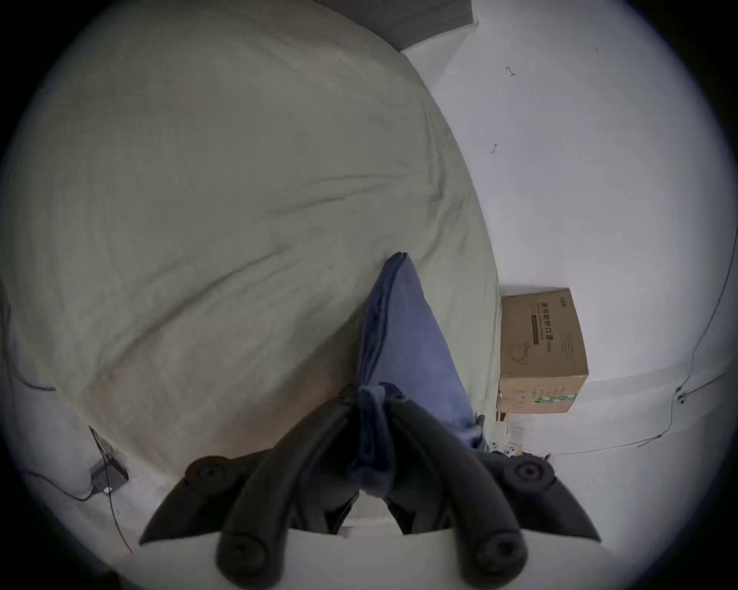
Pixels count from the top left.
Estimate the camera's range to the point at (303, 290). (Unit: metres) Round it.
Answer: approximately 0.11 metres
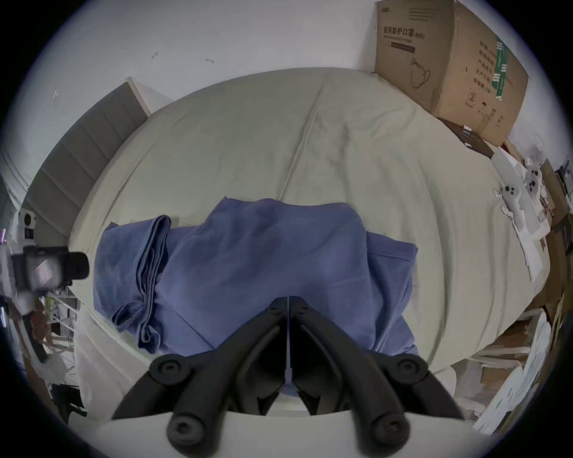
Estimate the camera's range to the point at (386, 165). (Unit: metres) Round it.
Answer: approximately 0.22 metres
